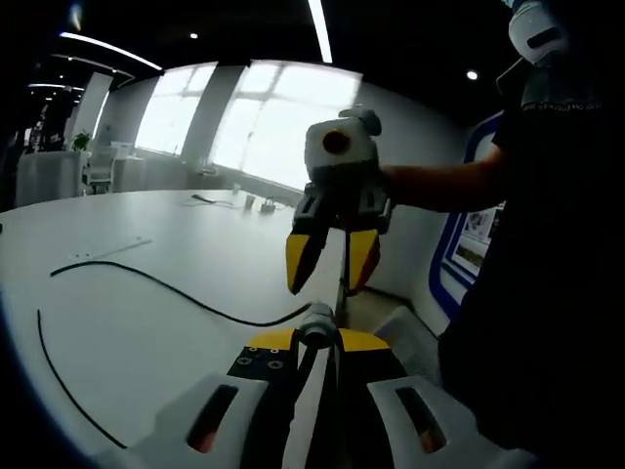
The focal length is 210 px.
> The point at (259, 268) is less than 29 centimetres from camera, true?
no
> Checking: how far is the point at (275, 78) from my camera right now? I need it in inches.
92.3 inches
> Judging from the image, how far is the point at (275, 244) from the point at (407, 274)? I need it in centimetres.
211.9 centimetres
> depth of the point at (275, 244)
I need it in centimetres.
87.4 centimetres
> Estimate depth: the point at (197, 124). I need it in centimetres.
258.8 centimetres
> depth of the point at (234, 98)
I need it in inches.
97.9 inches
